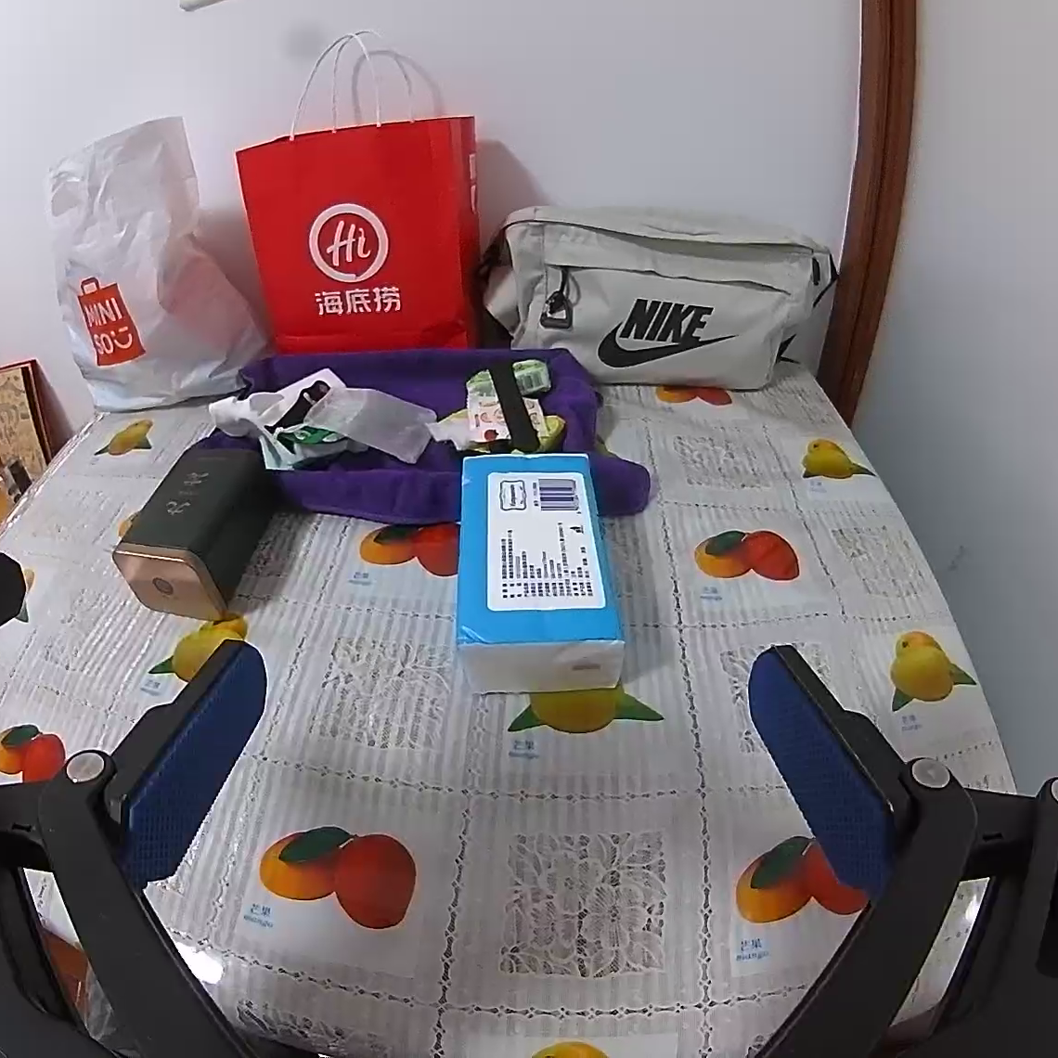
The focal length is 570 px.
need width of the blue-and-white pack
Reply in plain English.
0.087 meters, roughly.
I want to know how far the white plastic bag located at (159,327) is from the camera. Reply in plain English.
About 0.501 meters.
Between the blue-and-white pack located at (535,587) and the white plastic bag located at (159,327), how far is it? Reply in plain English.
My estimate is 0.478 meters.
